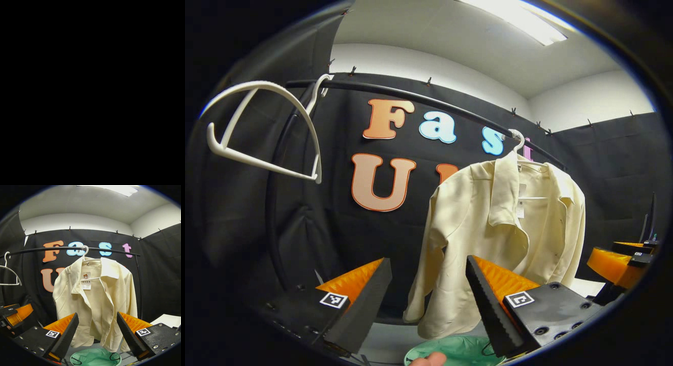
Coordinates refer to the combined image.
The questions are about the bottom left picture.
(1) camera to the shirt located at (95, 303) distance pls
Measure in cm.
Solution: approximately 35.9 centimeters
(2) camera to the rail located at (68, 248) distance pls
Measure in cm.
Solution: approximately 38.3 centimeters
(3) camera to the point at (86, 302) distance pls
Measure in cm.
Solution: approximately 30.8 centimeters
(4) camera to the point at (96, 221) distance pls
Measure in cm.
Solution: approximately 178.6 centimeters
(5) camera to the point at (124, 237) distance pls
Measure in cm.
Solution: approximately 122.0 centimeters
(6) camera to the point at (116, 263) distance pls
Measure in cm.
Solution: approximately 32.3 centimeters
